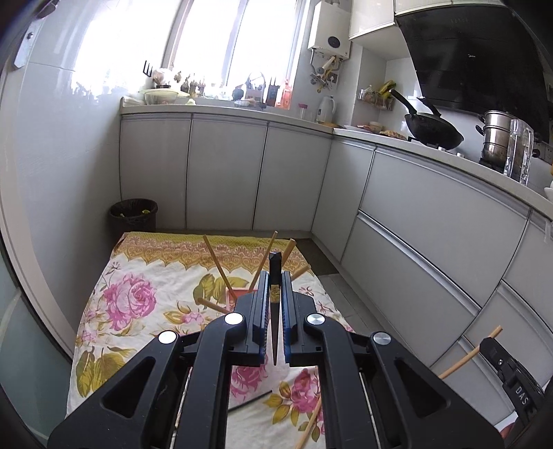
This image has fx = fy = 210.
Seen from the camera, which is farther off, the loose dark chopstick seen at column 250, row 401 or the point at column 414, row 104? point at column 414, row 104
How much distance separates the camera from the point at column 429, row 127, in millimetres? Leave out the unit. 702
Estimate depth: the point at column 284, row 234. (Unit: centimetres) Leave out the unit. 141.2
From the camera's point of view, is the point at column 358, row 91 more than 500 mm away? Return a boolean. true
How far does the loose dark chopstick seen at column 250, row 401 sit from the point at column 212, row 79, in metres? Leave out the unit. 1.853
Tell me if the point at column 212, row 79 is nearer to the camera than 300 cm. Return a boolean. true
